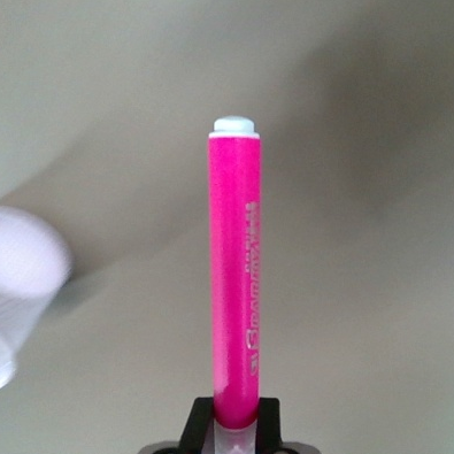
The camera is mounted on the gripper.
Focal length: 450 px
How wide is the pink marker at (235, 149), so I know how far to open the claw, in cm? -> My estimate is 1.4 cm.
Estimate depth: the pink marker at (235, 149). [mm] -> I'd estimate 120 mm.
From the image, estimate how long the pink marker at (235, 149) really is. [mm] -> Roughly 95 mm.
